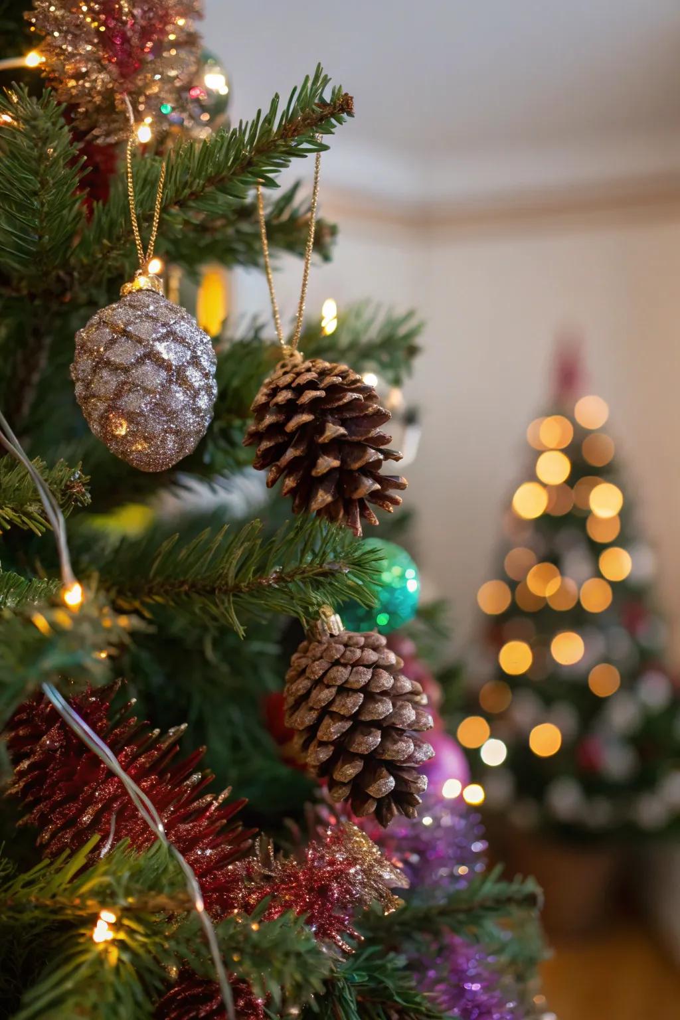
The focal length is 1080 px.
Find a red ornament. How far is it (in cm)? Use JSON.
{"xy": [107, 803], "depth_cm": 34.6}
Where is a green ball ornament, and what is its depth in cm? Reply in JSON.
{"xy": [388, 593], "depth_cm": 41.4}
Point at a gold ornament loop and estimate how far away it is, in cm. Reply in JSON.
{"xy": [306, 262], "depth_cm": 39.7}
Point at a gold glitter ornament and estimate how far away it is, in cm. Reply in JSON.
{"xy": [144, 366], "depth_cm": 34.7}
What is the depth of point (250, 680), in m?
0.508
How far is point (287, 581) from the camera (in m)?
0.351
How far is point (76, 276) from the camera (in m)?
0.381
